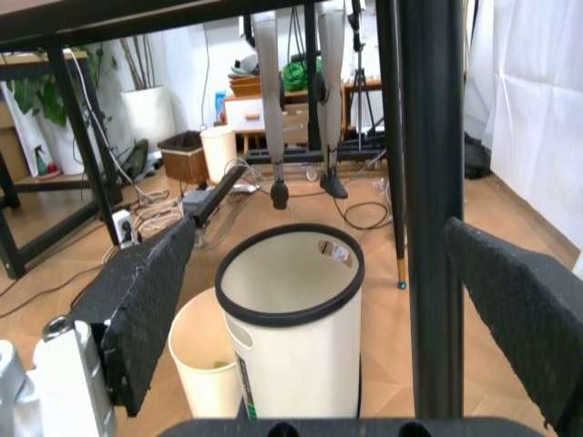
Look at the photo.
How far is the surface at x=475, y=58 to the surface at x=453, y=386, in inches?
Roughly 77.9 inches.

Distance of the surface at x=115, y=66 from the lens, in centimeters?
About 287.4 centimeters.

